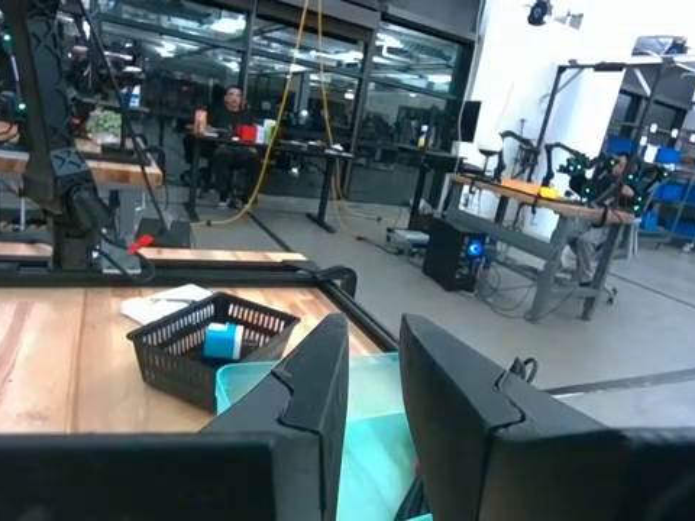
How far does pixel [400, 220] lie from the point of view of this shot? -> roughly 5.33 m
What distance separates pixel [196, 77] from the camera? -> roughly 4.42 m
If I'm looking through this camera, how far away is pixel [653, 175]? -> roughly 3.58 m
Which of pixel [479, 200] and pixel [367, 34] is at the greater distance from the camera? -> pixel [367, 34]
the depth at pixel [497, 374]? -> roughly 0.08 m
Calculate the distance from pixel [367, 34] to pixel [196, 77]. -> roughly 1.83 m
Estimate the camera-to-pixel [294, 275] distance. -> roughly 0.78 m
